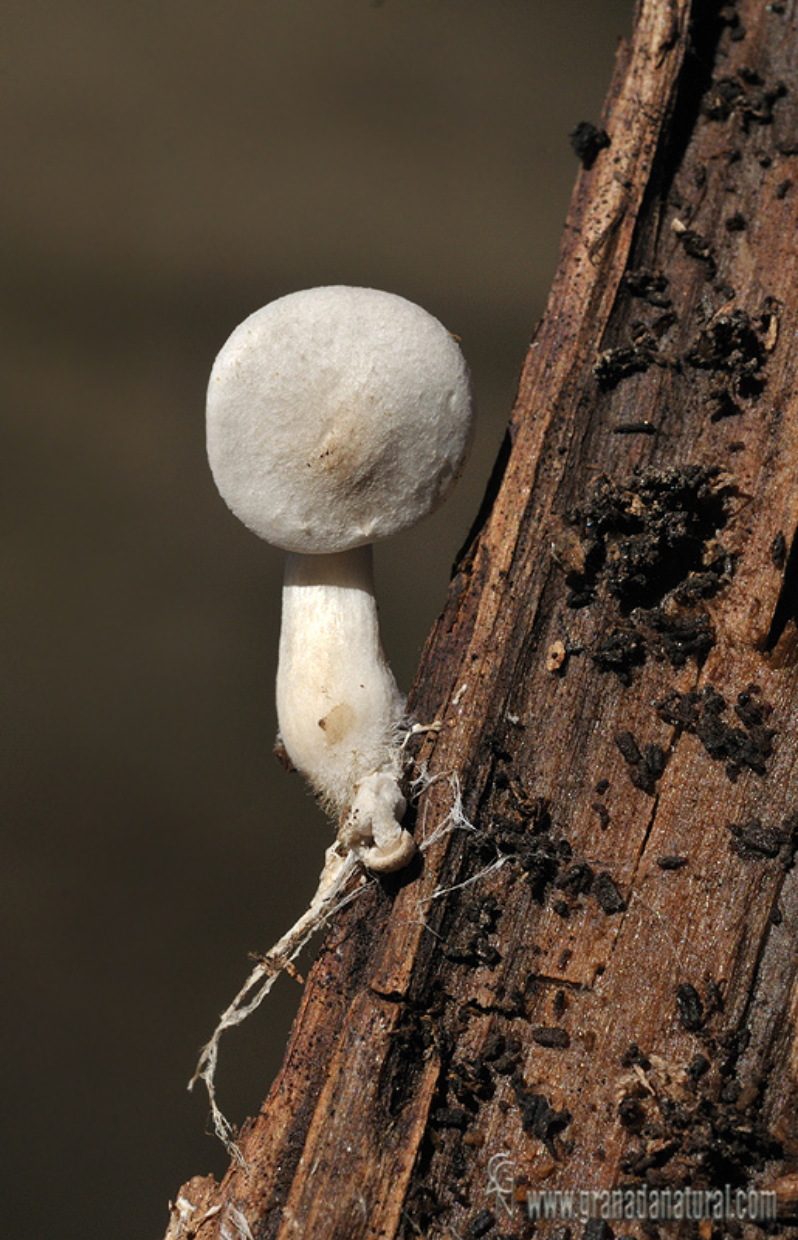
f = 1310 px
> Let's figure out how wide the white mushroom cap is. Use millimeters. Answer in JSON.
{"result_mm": 20}
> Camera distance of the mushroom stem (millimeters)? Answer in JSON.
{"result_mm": 100}
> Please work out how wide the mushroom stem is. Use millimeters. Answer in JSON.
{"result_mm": 9}
